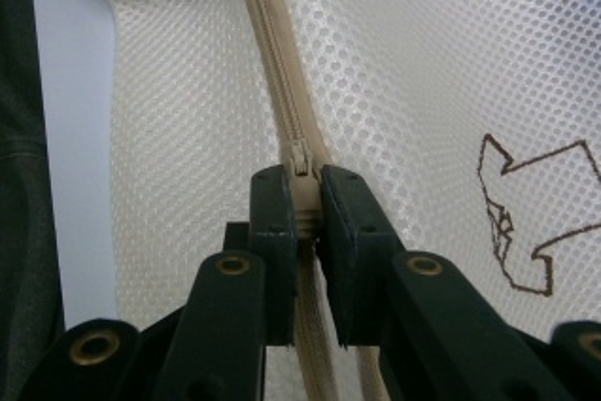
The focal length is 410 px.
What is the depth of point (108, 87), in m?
0.15
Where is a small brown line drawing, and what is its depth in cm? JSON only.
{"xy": [494, 209], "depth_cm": 16.1}
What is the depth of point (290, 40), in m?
0.11
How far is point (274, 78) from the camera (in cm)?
10.6
